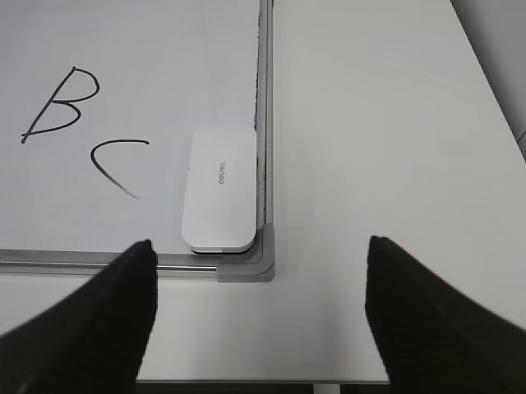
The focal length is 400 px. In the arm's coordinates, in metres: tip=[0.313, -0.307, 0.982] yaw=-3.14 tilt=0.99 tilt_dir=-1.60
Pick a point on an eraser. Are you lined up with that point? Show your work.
Eraser: pixel (220, 187)
Spot straight below the gripper: (244, 367)
Offset right in the image ≈ -0.023 m
Offset up in the image ≈ 0.143 m
Image right, in the arm's axes = (cos(yaw), sin(yaw)) = (cos(-3.14), sin(-3.14)) = (-1.000, -0.002)
Image up, in the arm's axes = (-sin(yaw), cos(yaw)) = (0.002, -1.000)
Move = offset right × image right + offset up × image up = -0.023 × (-1.000, -0.002) + 0.143 × (0.002, -1.000) = (0.023, -0.143) m
Goal = tip + move = (0.313, -0.307) + (0.023, -0.143) = (0.336, -0.450) m
Length of the move = √(0.023² + (-0.143)²) = 0.145 m
Lined up (within 0.02 m)? 0.145 ≥ 0.02, so no
